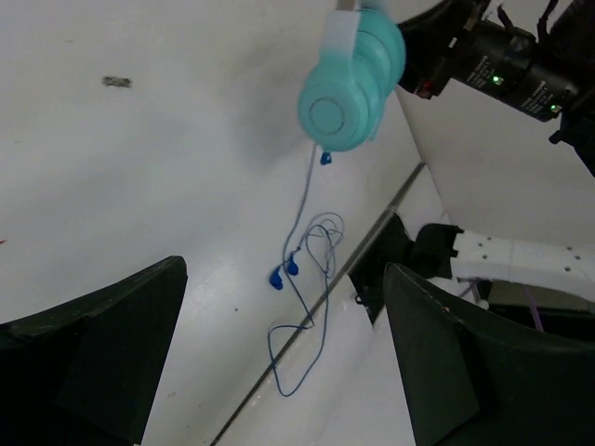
Estimate the distance from the camera to point 429,22. Use centimeters. Tell me briefly.
I'd say 34.3 cm.
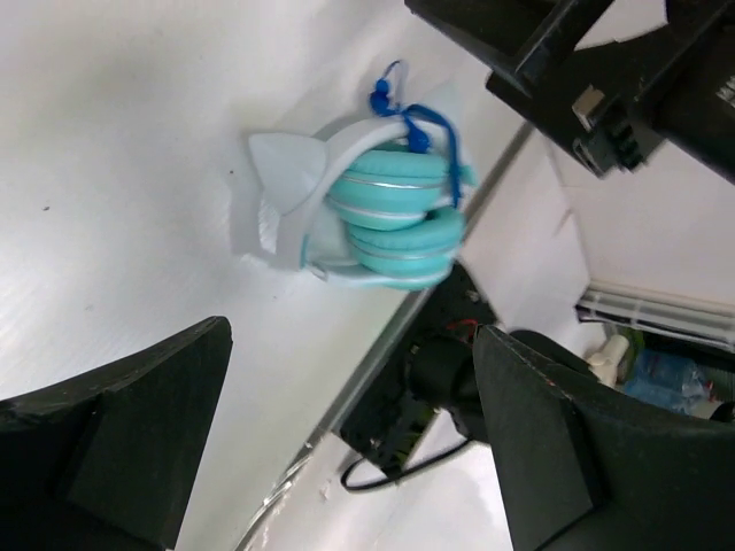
Estimate the distance from the camera to point 261,449. Use centimeters. Tell me briefly.
I'd say 33.6 cm.
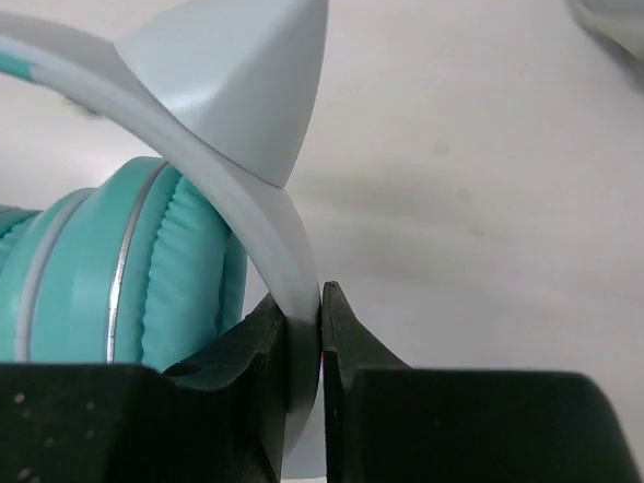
Estimate the distance from the camera to point 120,157. Use centimeters. Tell me briefly.
I'd say 31.6 cm.
